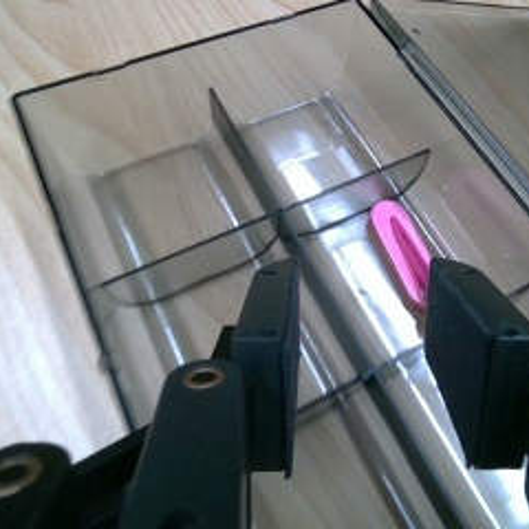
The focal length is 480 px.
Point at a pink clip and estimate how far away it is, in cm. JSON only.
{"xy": [397, 232], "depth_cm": 18.0}
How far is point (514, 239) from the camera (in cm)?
18.7
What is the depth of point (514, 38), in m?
0.243
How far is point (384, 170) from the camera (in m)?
0.172
